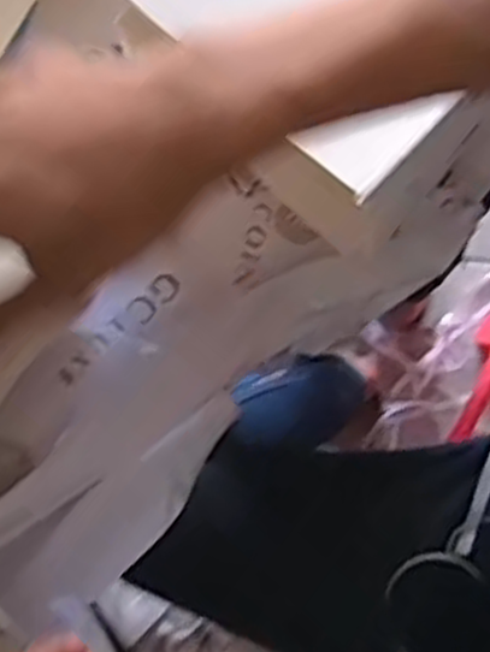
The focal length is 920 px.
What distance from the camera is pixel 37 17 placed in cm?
51.7

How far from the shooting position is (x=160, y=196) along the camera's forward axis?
1.047ft

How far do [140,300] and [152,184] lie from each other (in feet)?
0.663

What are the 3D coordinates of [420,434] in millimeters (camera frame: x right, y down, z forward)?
(211, 125, 1159)

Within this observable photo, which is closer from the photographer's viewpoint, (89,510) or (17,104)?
(17,104)

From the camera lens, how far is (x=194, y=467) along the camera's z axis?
52.3 cm

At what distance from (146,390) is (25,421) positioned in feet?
0.216

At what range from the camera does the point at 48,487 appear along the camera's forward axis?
509 millimetres

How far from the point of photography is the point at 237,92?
31.1 cm

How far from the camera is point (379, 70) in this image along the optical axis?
1.023 feet

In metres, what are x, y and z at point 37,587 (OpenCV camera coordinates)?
(-0.107, 0.131, 0.508)

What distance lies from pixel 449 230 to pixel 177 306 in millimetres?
158

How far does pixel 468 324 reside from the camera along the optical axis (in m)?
1.165

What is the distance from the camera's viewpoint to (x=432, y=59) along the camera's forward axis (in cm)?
31.3

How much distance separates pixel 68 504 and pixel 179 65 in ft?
0.926

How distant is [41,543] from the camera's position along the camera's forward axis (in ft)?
1.675

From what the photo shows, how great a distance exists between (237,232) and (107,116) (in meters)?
0.211

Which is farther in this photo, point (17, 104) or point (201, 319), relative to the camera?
point (201, 319)

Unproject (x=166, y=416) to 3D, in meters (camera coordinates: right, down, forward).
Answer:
(-0.043, 0.047, 0.523)

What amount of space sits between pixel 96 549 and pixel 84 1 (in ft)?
1.013

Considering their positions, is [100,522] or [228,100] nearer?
[228,100]
